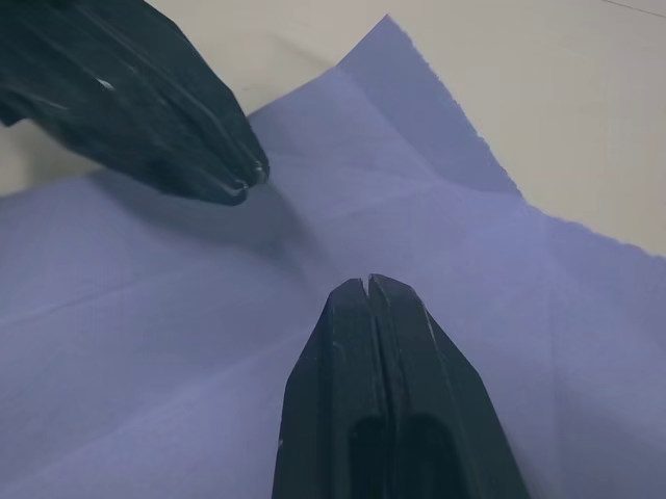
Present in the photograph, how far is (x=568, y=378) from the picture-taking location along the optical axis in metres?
0.09

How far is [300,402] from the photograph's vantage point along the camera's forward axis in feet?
0.20

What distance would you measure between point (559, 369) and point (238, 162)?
0.09 meters

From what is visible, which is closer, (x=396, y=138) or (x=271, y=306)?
(x=271, y=306)

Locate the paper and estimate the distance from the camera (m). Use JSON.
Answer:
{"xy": [447, 260], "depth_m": 0.114}

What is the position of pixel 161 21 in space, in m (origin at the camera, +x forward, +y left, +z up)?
(0.087, 0.037, 0.049)

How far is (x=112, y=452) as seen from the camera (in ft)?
0.26

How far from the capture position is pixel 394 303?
0.08 meters

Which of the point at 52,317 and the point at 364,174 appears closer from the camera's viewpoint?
the point at 52,317

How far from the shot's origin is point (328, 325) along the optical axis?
0.07 metres

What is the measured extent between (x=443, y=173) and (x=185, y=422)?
10.2cm

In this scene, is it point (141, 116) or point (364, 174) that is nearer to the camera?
point (141, 116)

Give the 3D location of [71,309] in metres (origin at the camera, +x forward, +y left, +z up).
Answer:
(0.092, 0.059, -0.014)

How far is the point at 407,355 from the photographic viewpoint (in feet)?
0.21

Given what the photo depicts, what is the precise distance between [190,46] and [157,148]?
2.5 centimetres

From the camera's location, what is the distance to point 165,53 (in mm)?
84

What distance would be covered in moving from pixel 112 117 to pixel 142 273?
36 millimetres

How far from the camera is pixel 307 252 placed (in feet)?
0.36
